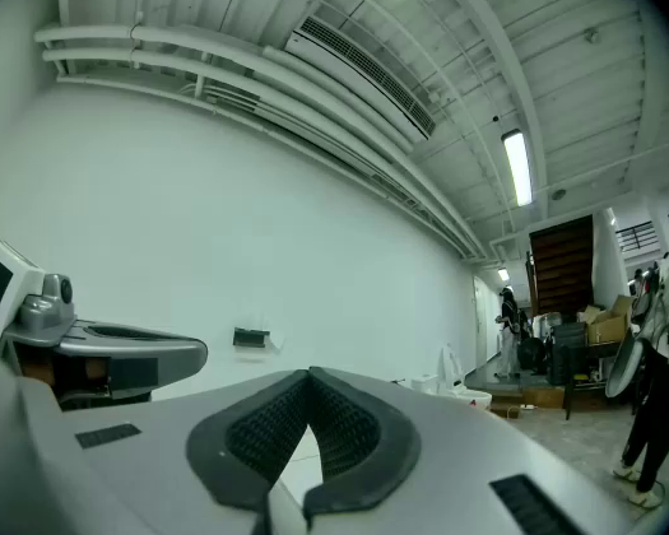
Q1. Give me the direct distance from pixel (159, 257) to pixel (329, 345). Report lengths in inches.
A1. 43.6

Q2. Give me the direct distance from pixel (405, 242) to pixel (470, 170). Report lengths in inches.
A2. 45.4

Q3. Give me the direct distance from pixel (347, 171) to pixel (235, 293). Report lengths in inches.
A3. 53.3

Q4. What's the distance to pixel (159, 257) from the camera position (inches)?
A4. 27.8

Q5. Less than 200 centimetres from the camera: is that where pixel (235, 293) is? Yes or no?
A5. yes

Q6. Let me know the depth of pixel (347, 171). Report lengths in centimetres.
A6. 160.3

